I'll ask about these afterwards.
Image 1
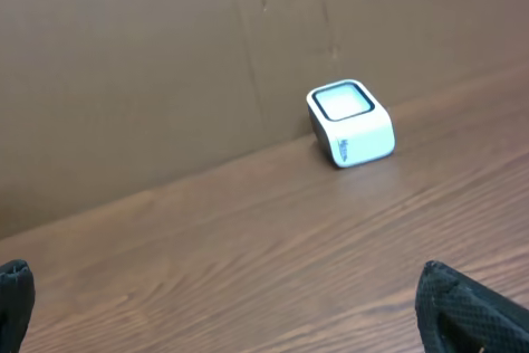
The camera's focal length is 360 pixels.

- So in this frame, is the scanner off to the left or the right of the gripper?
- right
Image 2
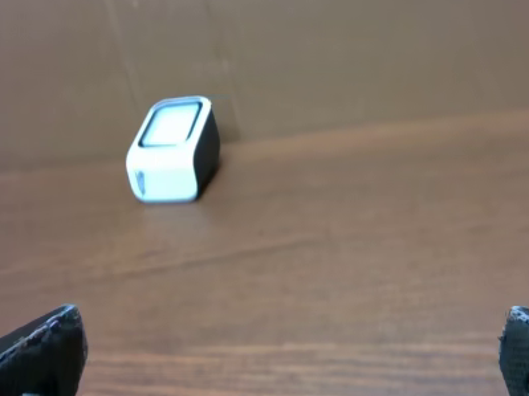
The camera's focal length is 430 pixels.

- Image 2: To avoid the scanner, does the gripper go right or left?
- right
